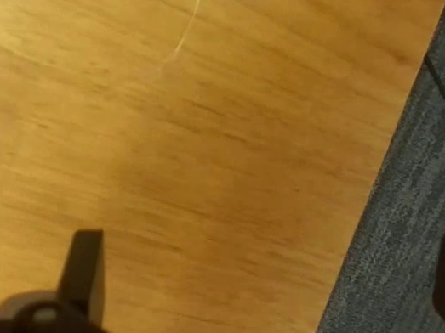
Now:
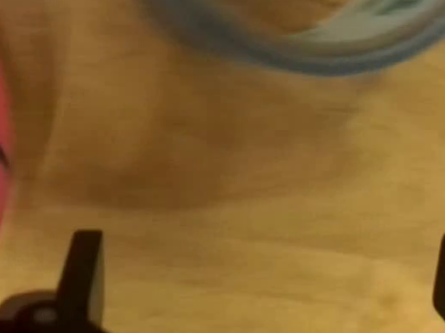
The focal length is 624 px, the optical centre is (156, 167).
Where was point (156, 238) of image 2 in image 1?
out of view
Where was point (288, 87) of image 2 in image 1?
out of view
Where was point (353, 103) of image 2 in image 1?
out of view
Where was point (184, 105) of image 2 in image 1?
out of view
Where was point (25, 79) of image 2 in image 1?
out of view
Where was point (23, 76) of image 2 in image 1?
out of view
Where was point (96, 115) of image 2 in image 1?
out of view
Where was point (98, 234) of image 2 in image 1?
on the gripper
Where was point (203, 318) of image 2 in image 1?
out of view
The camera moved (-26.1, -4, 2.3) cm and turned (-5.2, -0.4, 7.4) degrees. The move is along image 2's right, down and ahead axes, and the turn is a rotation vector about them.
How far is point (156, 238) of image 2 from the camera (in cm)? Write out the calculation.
Match in image 1: out of view, so can't triangulate
Estimated depth ~ 18.8 cm
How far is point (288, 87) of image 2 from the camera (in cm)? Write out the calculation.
Match in image 1: out of view, so can't triangulate
Estimated depth ~ 18.2 cm
